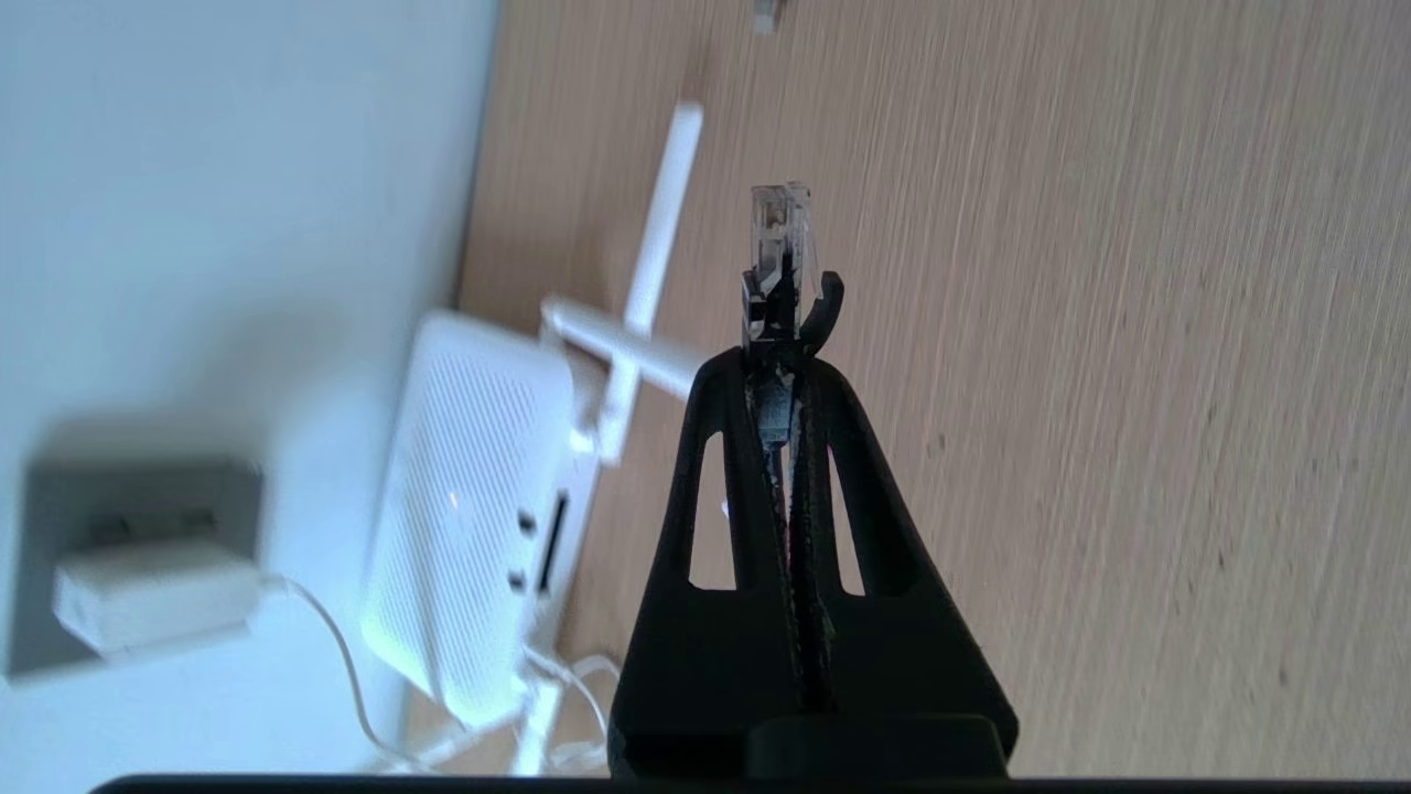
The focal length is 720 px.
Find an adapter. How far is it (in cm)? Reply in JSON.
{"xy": [148, 601], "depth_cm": 29.4}
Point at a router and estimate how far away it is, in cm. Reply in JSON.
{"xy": [470, 553], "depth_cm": 37.8}
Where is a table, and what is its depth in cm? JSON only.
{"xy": [1103, 387], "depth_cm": 26.2}
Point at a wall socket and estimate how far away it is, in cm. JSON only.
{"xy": [65, 508], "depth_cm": 29.7}
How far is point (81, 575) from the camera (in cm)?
28.7
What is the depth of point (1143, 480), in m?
0.256
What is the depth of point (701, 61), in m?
0.353
